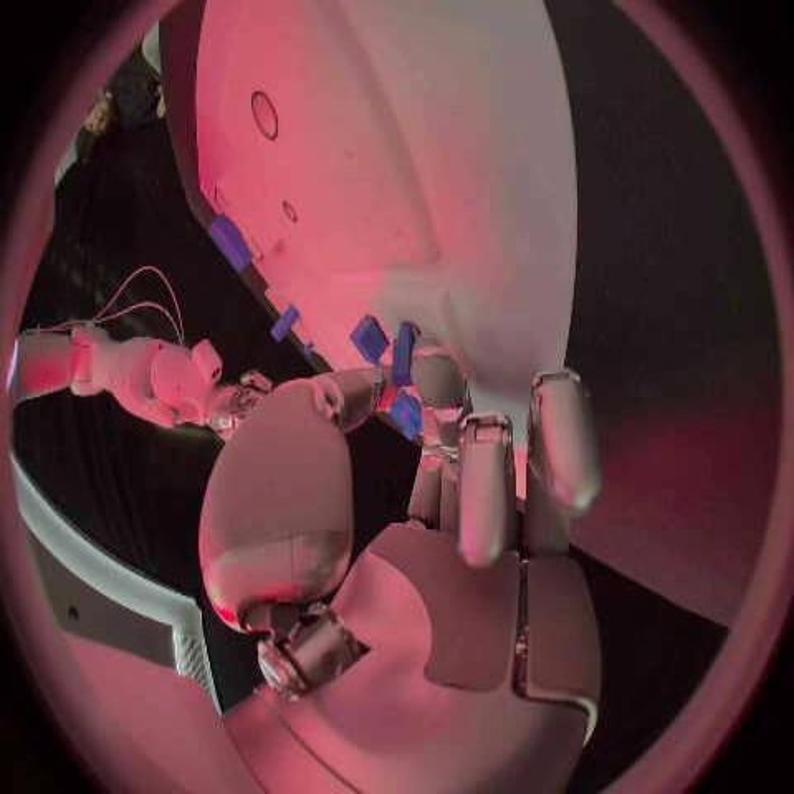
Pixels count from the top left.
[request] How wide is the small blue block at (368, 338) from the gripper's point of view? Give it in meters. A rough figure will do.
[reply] Approx. 0.02 meters
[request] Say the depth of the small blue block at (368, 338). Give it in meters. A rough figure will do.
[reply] Approx. 0.14 meters
